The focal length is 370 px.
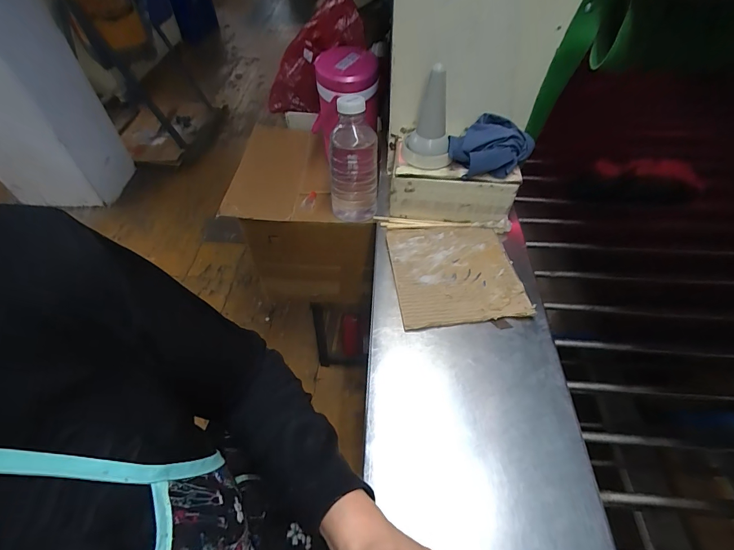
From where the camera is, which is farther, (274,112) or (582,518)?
(274,112)

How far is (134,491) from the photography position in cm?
17.7

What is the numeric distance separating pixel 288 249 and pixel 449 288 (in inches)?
16.87

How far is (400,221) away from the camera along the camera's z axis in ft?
2.043

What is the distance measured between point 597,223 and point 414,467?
0.569 meters

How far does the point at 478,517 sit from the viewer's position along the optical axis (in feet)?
1.160

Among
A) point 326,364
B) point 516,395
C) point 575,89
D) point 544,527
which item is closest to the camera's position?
point 544,527

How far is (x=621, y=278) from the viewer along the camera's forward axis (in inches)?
24.31

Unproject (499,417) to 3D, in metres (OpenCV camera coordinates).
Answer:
(0.149, 0.160, 0.418)

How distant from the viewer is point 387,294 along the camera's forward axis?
0.530m

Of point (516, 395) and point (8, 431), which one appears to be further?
point (516, 395)

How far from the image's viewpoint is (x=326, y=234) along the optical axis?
2.558 feet

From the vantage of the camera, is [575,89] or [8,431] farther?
[575,89]

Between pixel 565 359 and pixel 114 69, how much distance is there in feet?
7.600

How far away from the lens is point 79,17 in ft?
5.367

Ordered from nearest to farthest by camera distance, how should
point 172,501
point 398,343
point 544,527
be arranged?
point 172,501, point 544,527, point 398,343

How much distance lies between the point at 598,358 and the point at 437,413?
0.571 metres

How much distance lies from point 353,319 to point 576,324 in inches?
22.97

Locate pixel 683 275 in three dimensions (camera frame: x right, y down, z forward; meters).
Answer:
(0.529, 0.000, 0.623)

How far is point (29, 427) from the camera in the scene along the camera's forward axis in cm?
14.4

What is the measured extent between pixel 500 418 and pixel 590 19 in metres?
0.537

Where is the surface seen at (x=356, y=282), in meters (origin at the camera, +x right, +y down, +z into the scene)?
(-0.026, 0.017, 0.898)

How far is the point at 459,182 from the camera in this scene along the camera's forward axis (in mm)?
567
